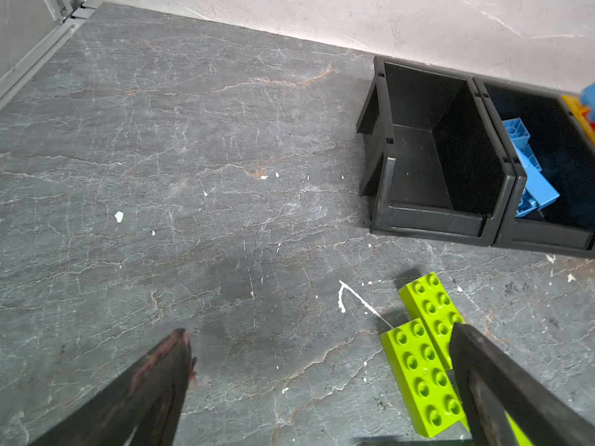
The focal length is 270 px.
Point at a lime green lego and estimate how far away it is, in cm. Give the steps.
Position in the image: (434, 407)
Edge pixels: (399, 389), (445, 371)
Size in the image = √((445 − 399)² + (389 − 371)²) = 49 px
Actual size ≈ 3.5 cm
Distance = focal length × actual size / size in the image = 270 × 3.5 / 49 = 19.3 cm
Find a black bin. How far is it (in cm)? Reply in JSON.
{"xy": [440, 173], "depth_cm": 32.6}
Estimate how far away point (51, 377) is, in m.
0.173
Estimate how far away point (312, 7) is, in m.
0.434
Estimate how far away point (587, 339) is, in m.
0.253
